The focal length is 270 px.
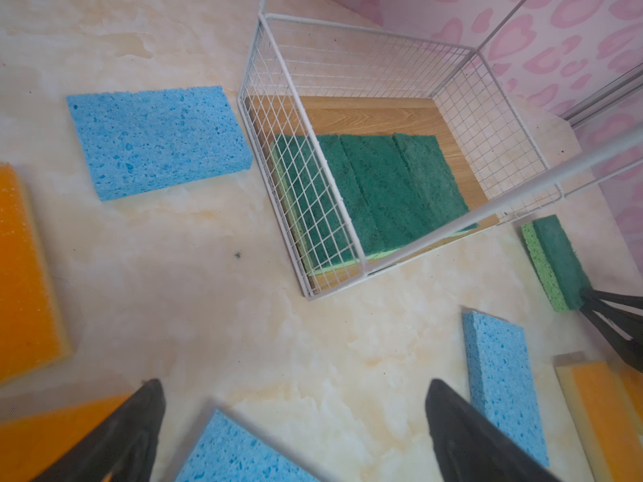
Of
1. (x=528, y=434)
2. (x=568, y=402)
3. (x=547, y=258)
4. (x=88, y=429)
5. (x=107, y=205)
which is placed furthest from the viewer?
(x=547, y=258)

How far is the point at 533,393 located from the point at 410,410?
0.146m

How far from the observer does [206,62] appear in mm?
263

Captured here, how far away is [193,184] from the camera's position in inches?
8.41

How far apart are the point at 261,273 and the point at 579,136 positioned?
2.773 ft

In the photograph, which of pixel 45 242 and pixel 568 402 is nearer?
pixel 45 242

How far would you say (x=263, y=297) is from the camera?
0.690 ft

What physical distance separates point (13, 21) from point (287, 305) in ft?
1.002

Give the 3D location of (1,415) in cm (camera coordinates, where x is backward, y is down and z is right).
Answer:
(-12.3, 8.6, -16.8)

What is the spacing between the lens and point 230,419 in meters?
0.172

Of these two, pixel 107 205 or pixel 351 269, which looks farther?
pixel 351 269

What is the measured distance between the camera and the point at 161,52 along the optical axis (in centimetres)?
24.2

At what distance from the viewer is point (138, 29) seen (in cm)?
23.9

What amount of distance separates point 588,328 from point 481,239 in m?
0.200

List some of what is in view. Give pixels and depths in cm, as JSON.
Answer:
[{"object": "blue sponge", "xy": [238, 455], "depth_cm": 15.8}, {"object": "green sponge", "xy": [555, 258], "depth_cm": 39.6}]

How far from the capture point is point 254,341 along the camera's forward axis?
0.645ft

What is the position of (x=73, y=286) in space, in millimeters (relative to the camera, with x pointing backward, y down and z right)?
(-154, 27, -157)

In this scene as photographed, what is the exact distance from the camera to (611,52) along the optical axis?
0.584m
